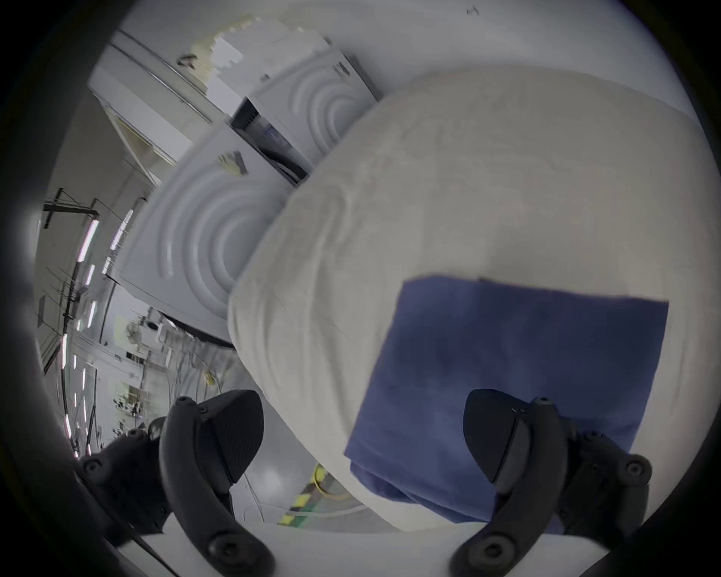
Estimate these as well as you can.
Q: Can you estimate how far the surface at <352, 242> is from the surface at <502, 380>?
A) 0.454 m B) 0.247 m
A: B
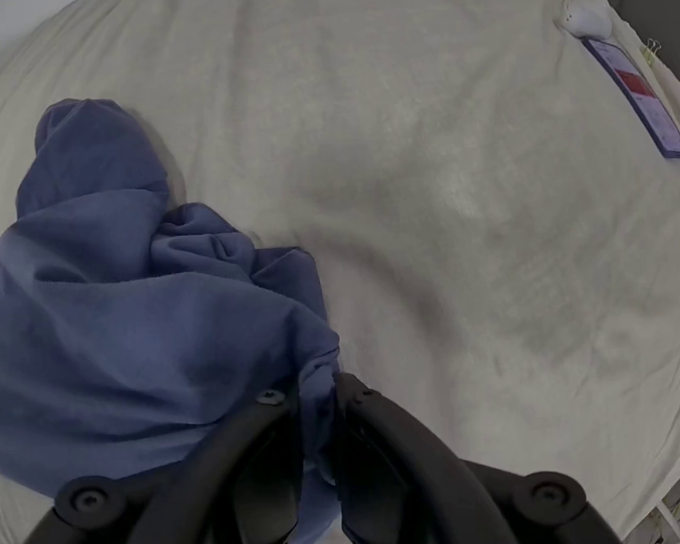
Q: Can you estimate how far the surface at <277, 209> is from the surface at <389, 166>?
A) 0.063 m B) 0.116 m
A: A
